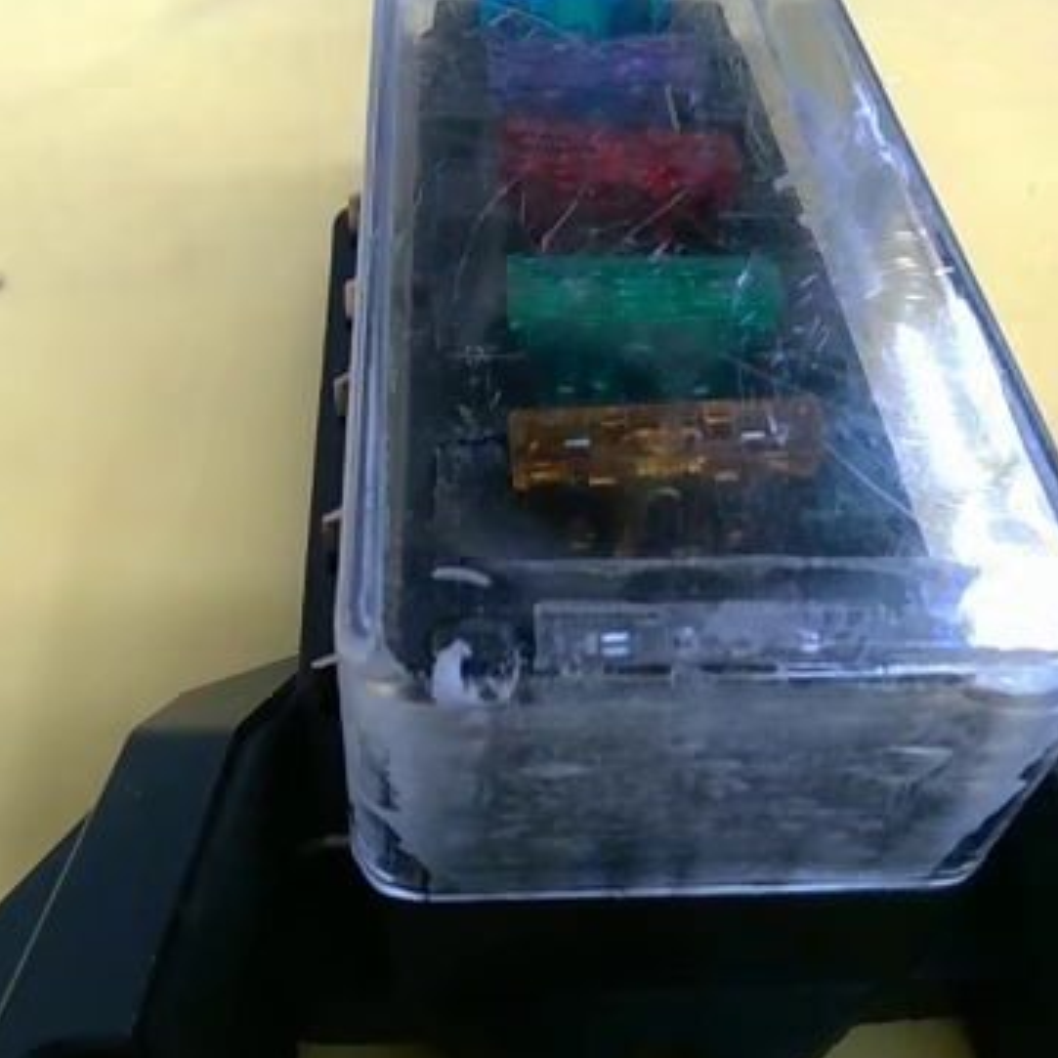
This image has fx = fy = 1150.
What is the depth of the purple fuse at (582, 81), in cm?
9.9
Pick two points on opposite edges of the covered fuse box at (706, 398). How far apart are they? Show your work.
Real size ~ 4.3 cm
Edges: (353, 398), (1027, 398)
Size in the image = 1027 - 353 = 674 px
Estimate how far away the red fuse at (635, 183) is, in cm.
9.2
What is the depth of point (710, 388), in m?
0.074
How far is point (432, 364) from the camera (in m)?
0.075
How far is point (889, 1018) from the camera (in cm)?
8.4
